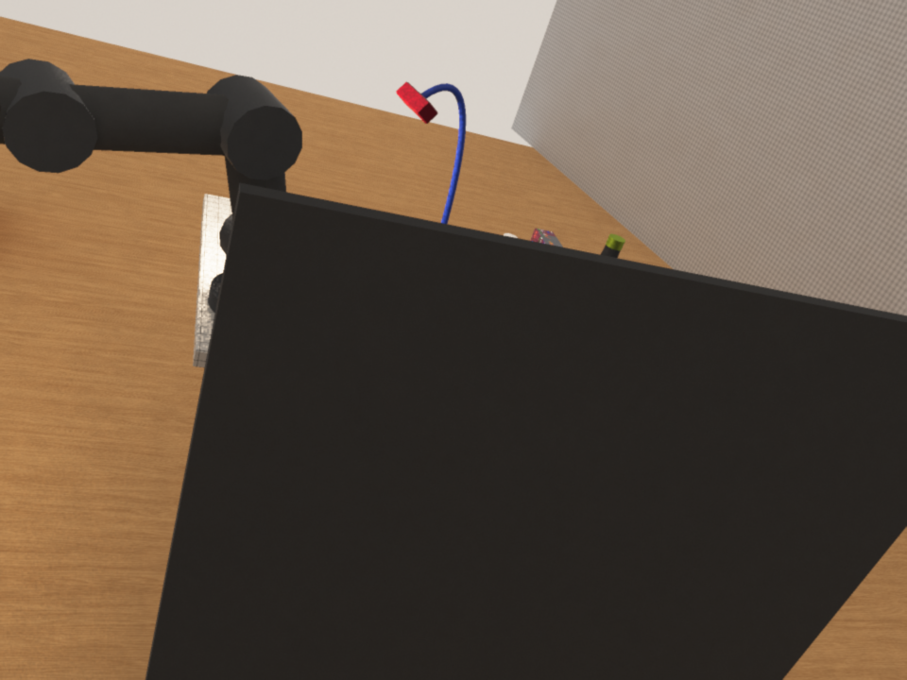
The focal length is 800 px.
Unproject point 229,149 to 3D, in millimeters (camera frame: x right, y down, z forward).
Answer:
(-295, -250, 1053)

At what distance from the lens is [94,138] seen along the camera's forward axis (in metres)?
1.01

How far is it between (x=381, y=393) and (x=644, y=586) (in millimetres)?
545

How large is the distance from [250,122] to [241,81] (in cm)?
9.3

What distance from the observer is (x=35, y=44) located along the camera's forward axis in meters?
4.70

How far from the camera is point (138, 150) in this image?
105.8cm

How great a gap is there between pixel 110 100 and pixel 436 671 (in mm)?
881

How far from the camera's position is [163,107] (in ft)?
3.40

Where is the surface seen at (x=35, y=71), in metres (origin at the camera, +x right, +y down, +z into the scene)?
(-0.521, -0.335, 0.999)

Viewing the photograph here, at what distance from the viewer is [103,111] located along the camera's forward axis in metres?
1.01

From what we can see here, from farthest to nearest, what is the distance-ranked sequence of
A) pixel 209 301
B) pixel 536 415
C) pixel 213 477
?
pixel 209 301, pixel 536 415, pixel 213 477

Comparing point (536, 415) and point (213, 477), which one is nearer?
point (213, 477)

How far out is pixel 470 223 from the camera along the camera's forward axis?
4.45 metres

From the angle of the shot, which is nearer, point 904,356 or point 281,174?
point 904,356

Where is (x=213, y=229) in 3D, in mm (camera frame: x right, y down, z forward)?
(-443, -205, 1478)

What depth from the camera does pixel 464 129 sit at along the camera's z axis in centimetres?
126.9

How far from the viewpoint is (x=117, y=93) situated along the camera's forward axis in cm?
102.4

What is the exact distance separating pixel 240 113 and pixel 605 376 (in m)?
0.58

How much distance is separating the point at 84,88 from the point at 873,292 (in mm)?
3630

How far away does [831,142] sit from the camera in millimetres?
3943

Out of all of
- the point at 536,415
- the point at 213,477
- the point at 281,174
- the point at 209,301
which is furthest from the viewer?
the point at 209,301

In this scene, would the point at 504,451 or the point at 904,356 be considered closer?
the point at 504,451

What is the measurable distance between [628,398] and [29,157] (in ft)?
2.57
